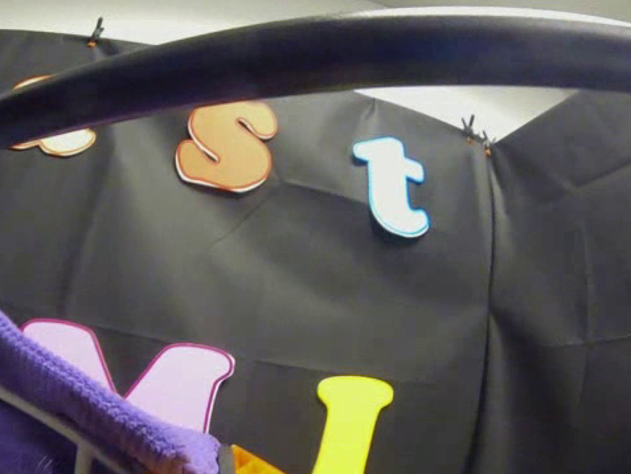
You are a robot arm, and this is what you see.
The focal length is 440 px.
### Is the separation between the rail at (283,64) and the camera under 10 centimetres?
Yep.

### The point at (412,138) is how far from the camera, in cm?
108.1 centimetres.

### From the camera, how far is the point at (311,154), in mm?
909 millimetres.

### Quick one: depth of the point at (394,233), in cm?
91.7 centimetres.

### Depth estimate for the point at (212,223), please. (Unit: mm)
749 millimetres.

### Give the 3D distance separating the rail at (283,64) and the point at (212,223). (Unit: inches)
27.6 inches.

